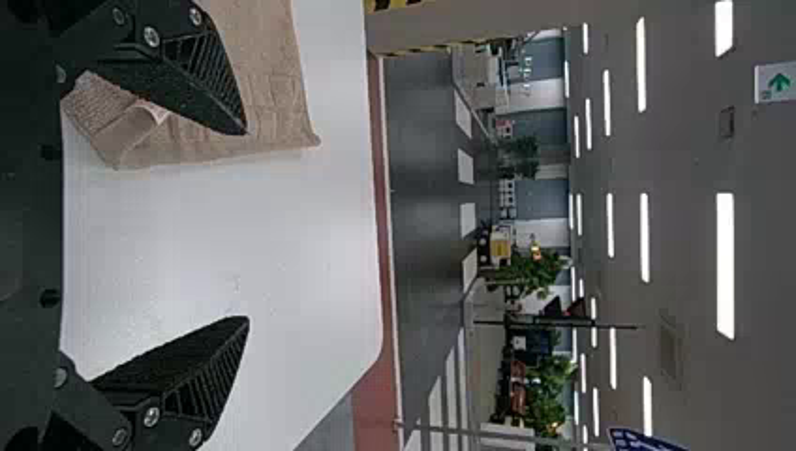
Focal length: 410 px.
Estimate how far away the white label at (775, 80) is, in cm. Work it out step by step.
Physical size ≈ 22.4 cm
Edge pixels: (775, 64), (775, 102)
Size in pixels = 102 − 64 = 38 px
Distance from the camera = focal length × physical size / size in pixels = 410 × 22.4 / 38 = 241.7 cm
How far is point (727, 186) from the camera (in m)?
3.450
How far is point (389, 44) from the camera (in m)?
2.749
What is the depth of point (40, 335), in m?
0.106
